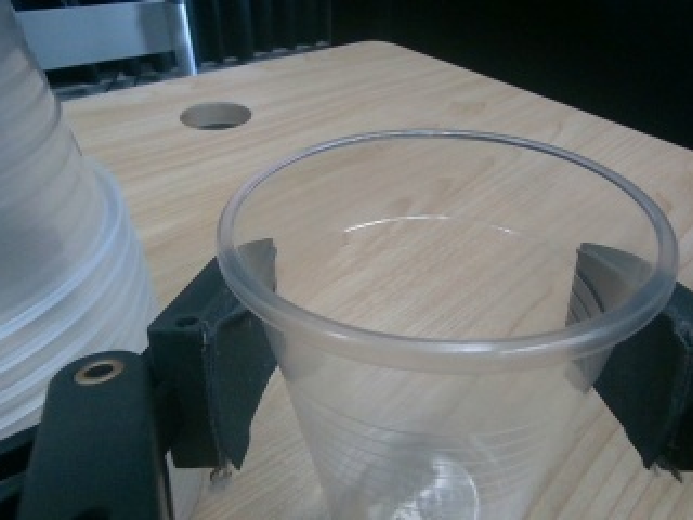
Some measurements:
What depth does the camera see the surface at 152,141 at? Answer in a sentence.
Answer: The z-distance from the camera to the surface at 152,141 is 31.5 centimetres.
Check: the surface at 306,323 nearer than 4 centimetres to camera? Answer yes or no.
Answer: No.
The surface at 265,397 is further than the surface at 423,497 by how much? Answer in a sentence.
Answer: Subtracting the depth of the surface at 423,497 from that of the surface at 265,397 gives 8.5 centimetres.
